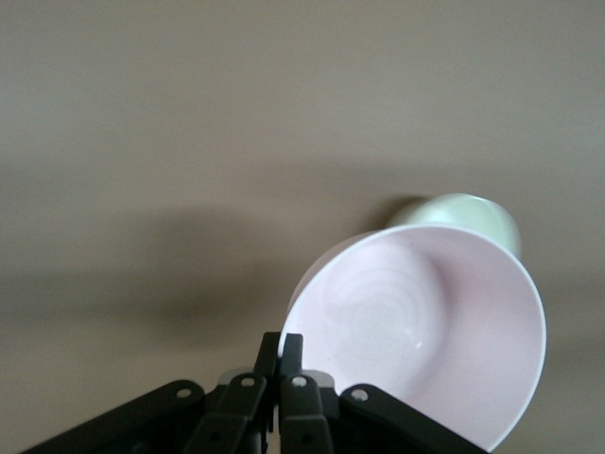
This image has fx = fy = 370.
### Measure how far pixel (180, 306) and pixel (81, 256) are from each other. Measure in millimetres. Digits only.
83

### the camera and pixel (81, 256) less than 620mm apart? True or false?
true

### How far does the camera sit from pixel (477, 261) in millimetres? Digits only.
163

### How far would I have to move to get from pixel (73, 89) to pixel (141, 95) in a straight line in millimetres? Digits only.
44

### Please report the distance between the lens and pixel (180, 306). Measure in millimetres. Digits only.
301

